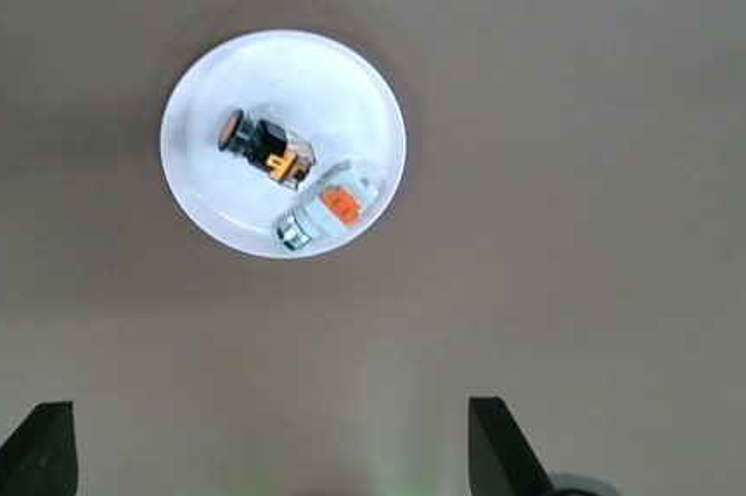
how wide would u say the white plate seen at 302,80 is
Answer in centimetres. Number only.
18.4
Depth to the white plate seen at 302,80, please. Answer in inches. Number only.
19.5
